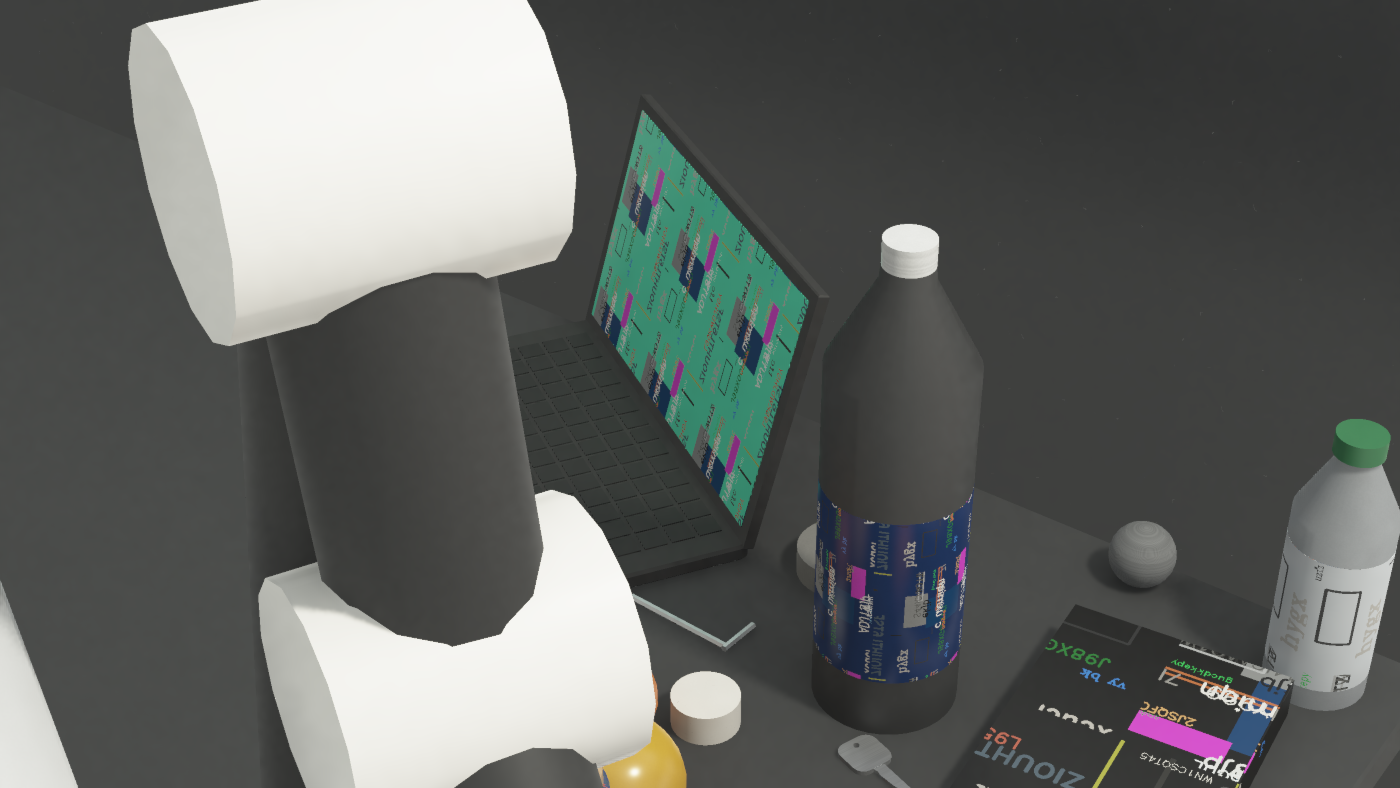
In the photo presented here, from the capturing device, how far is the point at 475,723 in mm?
692

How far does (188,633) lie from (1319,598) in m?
0.686

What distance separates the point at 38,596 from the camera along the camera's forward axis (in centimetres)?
138.2

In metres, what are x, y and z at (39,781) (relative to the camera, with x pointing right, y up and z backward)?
(-0.208, -0.122, -0.681)

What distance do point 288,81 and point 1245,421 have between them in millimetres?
1163

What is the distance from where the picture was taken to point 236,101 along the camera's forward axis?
1.943 feet

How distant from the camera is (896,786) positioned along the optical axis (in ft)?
4.048

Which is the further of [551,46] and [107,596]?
[551,46]

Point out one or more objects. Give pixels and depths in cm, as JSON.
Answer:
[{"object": "bottle", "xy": [895, 497], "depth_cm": 117.7}]

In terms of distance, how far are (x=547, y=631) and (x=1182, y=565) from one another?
112.1 cm

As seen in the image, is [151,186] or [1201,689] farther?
[1201,689]

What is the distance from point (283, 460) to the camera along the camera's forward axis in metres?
0.707

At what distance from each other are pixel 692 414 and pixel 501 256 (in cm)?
82.8

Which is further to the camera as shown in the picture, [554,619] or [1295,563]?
[1295,563]

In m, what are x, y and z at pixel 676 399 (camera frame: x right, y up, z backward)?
(-0.016, -0.004, -1.495)

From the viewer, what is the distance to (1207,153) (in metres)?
1.546

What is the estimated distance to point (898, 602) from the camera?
121.8 cm

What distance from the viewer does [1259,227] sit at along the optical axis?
154.8cm
